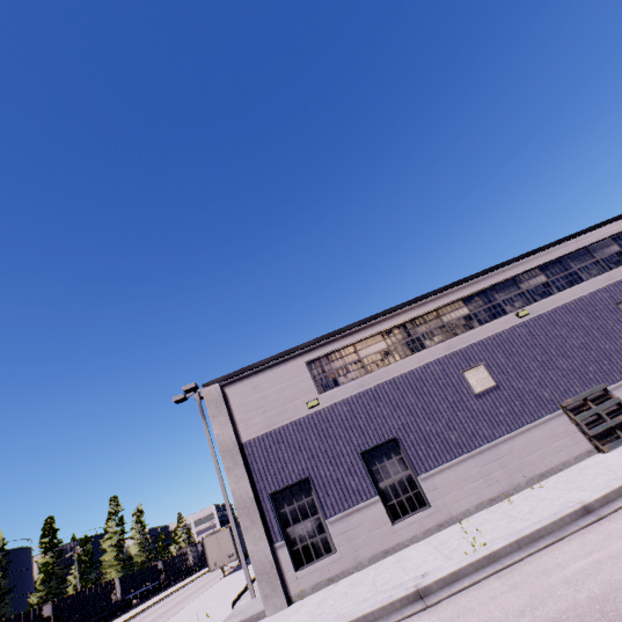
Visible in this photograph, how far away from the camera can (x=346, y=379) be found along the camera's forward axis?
14780 mm

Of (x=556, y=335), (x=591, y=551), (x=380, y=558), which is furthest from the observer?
(x=556, y=335)

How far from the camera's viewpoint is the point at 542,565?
275 inches

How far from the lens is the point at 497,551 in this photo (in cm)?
807

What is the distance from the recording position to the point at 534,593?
6094mm

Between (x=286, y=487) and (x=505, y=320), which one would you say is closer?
(x=286, y=487)

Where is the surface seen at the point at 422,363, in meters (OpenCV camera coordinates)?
(4.43, 2.12, 14.78)

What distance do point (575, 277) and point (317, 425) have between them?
12905mm

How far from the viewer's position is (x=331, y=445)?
13.5 metres

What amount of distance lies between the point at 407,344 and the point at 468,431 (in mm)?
3928

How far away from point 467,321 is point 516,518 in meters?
7.83

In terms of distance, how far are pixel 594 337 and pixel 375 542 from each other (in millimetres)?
11641

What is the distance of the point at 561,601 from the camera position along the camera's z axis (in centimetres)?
551

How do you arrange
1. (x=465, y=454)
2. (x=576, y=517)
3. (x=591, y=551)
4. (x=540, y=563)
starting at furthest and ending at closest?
(x=465, y=454) > (x=576, y=517) > (x=540, y=563) > (x=591, y=551)

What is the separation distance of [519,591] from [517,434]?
26.2 ft

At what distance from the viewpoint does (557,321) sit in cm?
1529

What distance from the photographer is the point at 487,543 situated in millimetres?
8747

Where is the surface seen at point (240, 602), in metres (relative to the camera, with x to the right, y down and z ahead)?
(-3.34, 13.85, 17.32)

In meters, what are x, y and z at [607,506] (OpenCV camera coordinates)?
(6.60, 4.38, 8.24)

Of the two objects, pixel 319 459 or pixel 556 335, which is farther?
pixel 556 335

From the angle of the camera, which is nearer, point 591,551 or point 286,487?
point 591,551

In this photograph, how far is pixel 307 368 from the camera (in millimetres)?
14960

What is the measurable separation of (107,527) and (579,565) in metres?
86.9
